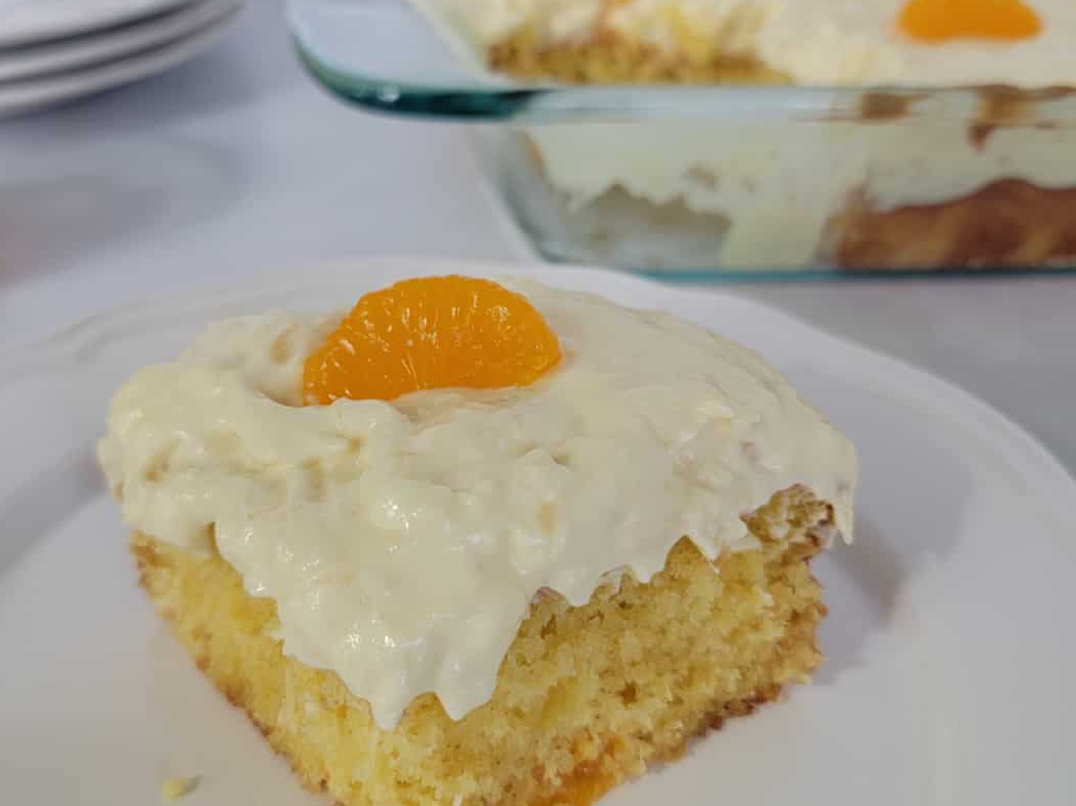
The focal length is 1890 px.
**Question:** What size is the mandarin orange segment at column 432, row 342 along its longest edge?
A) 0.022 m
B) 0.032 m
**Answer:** B) 0.032 m

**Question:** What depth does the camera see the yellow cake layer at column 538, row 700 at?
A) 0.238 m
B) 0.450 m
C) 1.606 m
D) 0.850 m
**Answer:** A) 0.238 m

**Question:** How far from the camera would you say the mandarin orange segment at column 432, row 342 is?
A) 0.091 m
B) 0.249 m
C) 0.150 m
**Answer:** B) 0.249 m

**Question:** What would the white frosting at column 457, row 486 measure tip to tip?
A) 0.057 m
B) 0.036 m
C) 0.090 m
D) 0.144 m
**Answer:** C) 0.090 m

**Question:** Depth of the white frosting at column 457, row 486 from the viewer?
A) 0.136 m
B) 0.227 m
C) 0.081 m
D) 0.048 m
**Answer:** B) 0.227 m

